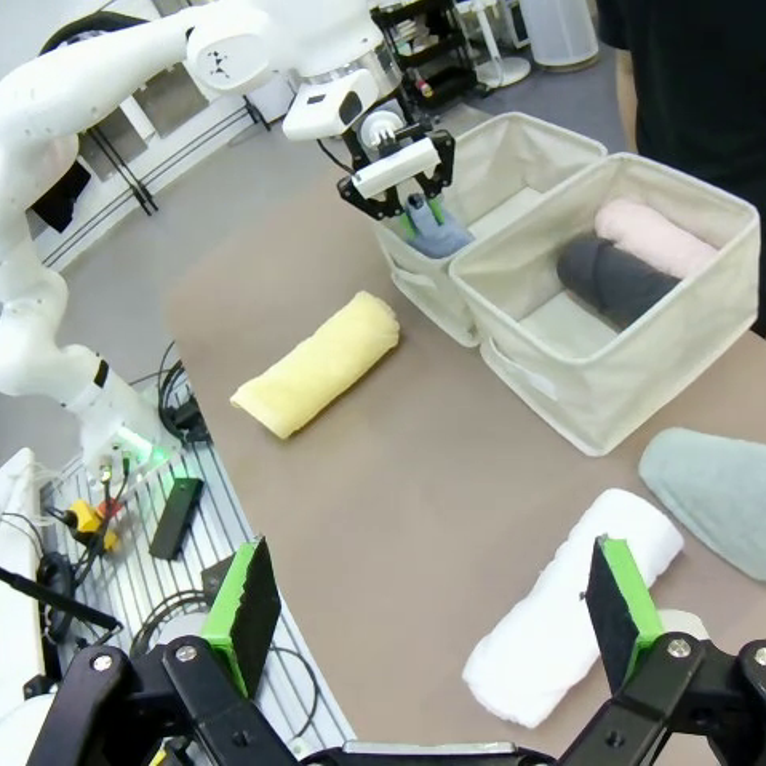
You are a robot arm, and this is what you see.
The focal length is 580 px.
Lengthwise, the yellow roll comes in at around 22cm.
From the viewpoint of this photo, the yellow roll is 71cm away.
The straight-line distance between the white towel seen at (541, 650) and the dark grey towel seen at (605, 277) is 40cm.
Width-wise, the yellow roll comes in at 8cm.
